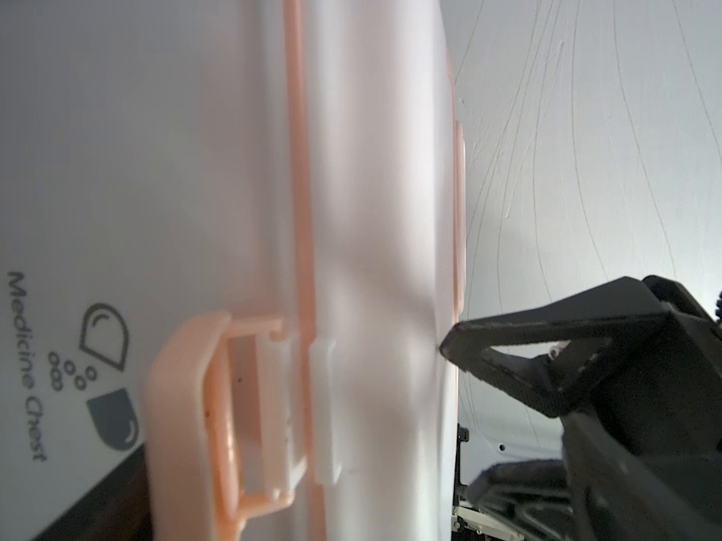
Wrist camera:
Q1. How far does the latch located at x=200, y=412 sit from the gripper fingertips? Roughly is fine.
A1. Approximately 5cm.

